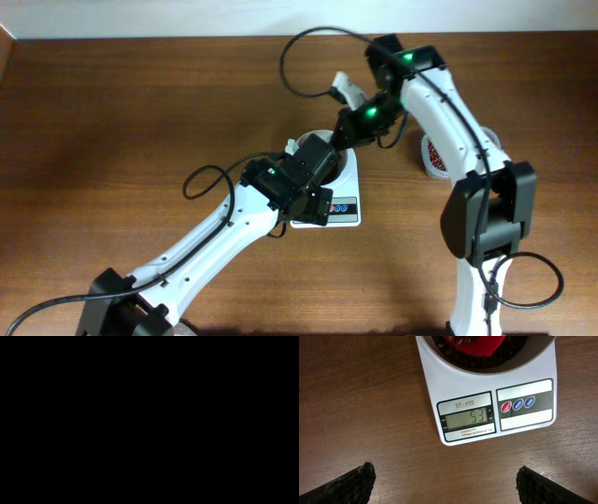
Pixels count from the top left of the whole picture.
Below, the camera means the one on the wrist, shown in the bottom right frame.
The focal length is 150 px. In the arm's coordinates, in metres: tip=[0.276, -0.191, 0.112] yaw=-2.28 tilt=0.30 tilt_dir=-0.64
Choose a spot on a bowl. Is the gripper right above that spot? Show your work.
Bowl: pixel (532, 352)
Going straight down, the gripper lands at: (449, 433)
Error right in the picture ≈ 0.068 m
Error up in the picture ≈ 0.085 m
Picture right, in the arm's axes = (cos(yaw), sin(yaw)) = (cos(-2.28), sin(-2.28)) = (-0.651, -0.759)
Picture up, in the arm's axes = (-sin(yaw), cos(yaw)) = (0.759, -0.651)
Move = error right × picture right + error up × picture up = 0.068 × (-0.651, -0.759) + 0.085 × (0.759, -0.651) = (0.020, -0.107) m
New position = tip + move = (0.276, -0.191) + (0.020, -0.107) = (0.296, -0.298) m
Length of the move = √(0.020² + (-0.107)²) = 0.109 m
Lined up (within 0.02 m)? 0.109 ≥ 0.02, so no
